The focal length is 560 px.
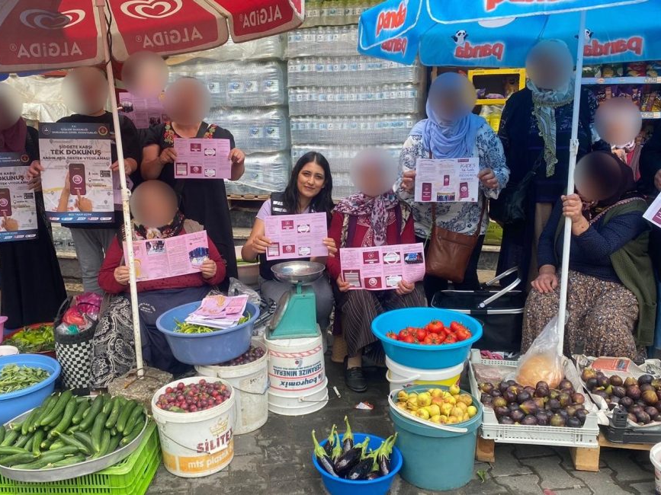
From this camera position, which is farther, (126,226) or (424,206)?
(424,206)

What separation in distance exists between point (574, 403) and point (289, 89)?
15.0 ft

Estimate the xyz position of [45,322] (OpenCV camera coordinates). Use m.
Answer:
(-2.57, 0.68, 4.92)

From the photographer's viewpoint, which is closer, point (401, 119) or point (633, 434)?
point (633, 434)

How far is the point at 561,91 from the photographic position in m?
4.15

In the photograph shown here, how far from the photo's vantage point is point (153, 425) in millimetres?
3106

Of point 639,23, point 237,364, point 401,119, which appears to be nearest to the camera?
point 237,364

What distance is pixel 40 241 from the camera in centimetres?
472

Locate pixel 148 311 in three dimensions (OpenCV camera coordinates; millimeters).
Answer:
(-1266, 448, 3832)

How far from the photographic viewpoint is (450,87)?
160 inches

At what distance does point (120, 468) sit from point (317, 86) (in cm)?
473

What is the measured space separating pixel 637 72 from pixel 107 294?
5.39 meters

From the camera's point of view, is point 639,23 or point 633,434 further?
point 639,23

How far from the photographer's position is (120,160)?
3406mm

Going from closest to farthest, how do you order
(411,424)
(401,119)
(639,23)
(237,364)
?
1. (411,424)
2. (237,364)
3. (639,23)
4. (401,119)

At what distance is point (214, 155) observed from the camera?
412cm

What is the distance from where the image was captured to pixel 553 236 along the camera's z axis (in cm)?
408

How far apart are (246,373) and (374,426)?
0.91 m

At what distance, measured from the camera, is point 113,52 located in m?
3.87

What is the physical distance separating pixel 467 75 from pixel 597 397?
4251mm

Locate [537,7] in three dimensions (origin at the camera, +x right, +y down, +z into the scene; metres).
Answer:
(0.86, -0.99, 2.38)

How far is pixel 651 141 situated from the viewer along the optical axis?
408 cm

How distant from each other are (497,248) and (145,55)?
426 centimetres
